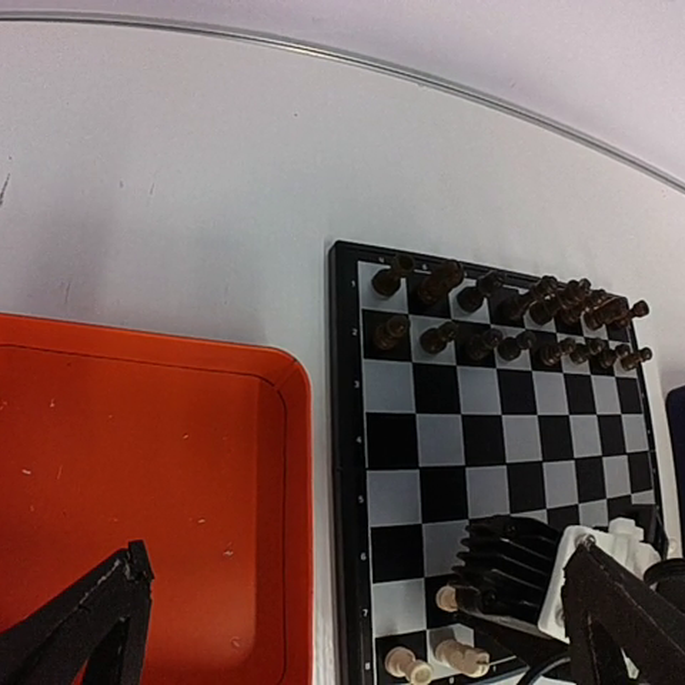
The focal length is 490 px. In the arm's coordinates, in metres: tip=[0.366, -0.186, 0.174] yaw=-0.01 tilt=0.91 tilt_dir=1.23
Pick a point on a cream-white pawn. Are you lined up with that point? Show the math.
Cream-white pawn: at (401, 662)
Where the gripper would land if it went straight down: (232, 548)
Gap right in the picture ~ 0.085 m
Gap up in the picture ~ -0.062 m
Picture right, in the arm's axes = (cos(yaw), sin(yaw)) = (cos(-0.01), sin(-0.01)) = (1.000, -0.010)
Picture up, in the arm's axes = (-sin(yaw), cos(yaw)) = (0.010, 1.000)
Move = gap right * picture right + gap up * picture up = 0.085 * (1.000, -0.010) + (-0.062) * (0.010, 1.000) = (0.084, -0.063) m
Goal = tip + move = (0.366, -0.186) + (0.084, -0.063) = (0.450, -0.249) m
Distance to move = sqrt(0.084**2 + (-0.063)**2) = 0.105 m
Lined up (within 0.02 m)? 0.105 >= 0.02, so no
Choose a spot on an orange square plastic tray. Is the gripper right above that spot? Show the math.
Orange square plastic tray: at (72, 441)
Where the gripper would land if it went straight down: (232, 548)
Gap right in the picture ~ -0.090 m
Gap up in the picture ~ 0.046 m
Picture right, in the arm's axes = (cos(yaw), sin(yaw)) = (cos(-0.01), sin(-0.01)) = (1.000, -0.010)
Picture up, in the arm's axes = (-sin(yaw), cos(yaw)) = (0.010, 1.000)
Move = gap right * picture right + gap up * picture up = -0.090 * (1.000, -0.010) + 0.046 * (0.010, 1.000) = (-0.090, 0.047) m
Goal = tip + move = (0.366, -0.186) + (-0.090, 0.047) = (0.276, -0.139) m
Distance to move = sqrt((-0.090)**2 + 0.047**2) = 0.102 m
Lined up (within 0.02 m)? 0.102 >= 0.02, so no
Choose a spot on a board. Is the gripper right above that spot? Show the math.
Board: at (448, 441)
Where the gripper would land if it went straight down: (232, 548)
Gap right in the picture ~ 0.121 m
Gap up in the picture ~ 0.064 m
Picture right, in the arm's axes = (cos(yaw), sin(yaw)) = (cos(-0.01), sin(-0.01)) = (1.000, -0.010)
Picture up, in the arm's axes = (-sin(yaw), cos(yaw)) = (0.010, 1.000)
Move = gap right * picture right + gap up * picture up = 0.121 * (1.000, -0.010) + 0.064 * (0.010, 1.000) = (0.122, 0.063) m
Goal = tip + move = (0.366, -0.186) + (0.122, 0.063) = (0.488, -0.123) m
Distance to move = sqrt(0.122**2 + 0.063**2) = 0.137 m
Lined up (within 0.02 m)? 0.137 >= 0.02, so no
